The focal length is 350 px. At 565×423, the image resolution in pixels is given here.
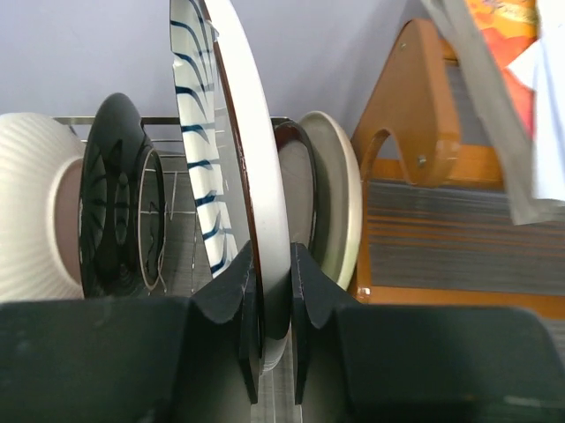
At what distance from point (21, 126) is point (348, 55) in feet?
0.974

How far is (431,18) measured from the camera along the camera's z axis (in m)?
0.255

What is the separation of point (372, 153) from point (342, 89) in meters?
0.145

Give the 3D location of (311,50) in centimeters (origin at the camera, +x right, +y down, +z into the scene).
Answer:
(2.7, -16.0, 34.3)

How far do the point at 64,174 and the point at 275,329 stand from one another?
25.9cm

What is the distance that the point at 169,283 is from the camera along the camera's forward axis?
41.8 centimetres

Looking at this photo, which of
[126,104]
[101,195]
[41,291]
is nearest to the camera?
[101,195]

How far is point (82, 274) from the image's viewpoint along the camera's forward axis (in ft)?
0.699

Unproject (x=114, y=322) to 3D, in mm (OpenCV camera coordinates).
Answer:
(-16, 11, 33)

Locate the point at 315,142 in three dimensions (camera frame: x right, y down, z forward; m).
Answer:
(0.029, -0.063, 0.315)

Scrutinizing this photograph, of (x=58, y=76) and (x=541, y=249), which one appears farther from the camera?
(x=541, y=249)

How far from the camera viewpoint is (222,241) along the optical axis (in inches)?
10.43

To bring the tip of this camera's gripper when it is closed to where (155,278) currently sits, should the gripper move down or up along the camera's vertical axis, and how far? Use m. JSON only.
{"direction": "down", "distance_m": 0.049}

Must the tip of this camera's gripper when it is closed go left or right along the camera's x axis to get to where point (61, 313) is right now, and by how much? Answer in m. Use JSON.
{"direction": "left", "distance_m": 0.019}

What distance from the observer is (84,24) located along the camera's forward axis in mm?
334

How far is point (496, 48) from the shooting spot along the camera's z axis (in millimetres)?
190

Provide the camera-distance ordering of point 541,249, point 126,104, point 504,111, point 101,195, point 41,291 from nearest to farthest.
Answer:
1. point 504,111
2. point 101,195
3. point 41,291
4. point 126,104
5. point 541,249

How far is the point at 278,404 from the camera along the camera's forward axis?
0.370m

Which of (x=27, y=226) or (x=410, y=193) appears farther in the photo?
(x=410, y=193)

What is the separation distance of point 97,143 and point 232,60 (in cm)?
17.6

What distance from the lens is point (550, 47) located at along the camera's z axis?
0.189 m

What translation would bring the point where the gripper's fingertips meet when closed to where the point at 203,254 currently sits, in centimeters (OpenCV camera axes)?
(-9.9, 3.7, 28.7)

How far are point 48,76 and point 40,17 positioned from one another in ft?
0.268

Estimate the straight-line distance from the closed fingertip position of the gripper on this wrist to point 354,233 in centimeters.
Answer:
12.0

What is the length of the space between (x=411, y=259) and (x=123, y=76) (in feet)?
1.372

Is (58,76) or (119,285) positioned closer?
(119,285)

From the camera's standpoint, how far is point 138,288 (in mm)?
279
